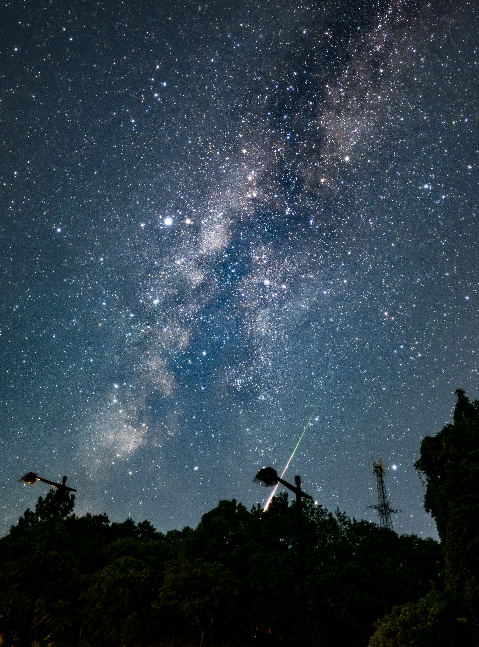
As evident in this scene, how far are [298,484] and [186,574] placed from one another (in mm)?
22723

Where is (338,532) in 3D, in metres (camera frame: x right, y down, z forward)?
(6.66, 14.09, 26.59)

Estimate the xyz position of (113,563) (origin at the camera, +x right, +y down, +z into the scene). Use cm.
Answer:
(-972, 1852, 3045)

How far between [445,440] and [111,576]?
25.3 metres

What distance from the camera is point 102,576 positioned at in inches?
1145

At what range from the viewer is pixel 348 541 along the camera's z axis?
26.0 m

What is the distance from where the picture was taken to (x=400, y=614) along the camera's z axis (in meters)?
16.4

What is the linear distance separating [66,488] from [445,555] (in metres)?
15.2

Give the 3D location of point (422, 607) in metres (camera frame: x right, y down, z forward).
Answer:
(7.27, 11.29, 15.69)

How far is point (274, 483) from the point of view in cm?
898

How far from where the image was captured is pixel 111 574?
29.1 metres

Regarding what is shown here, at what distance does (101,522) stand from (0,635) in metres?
36.8

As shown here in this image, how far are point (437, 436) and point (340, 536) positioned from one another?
1154 cm

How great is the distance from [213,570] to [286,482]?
2313 centimetres

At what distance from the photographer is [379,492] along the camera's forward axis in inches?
2315

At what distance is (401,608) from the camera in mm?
16516

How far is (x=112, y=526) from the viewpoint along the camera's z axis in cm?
4366

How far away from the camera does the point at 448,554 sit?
15828 mm
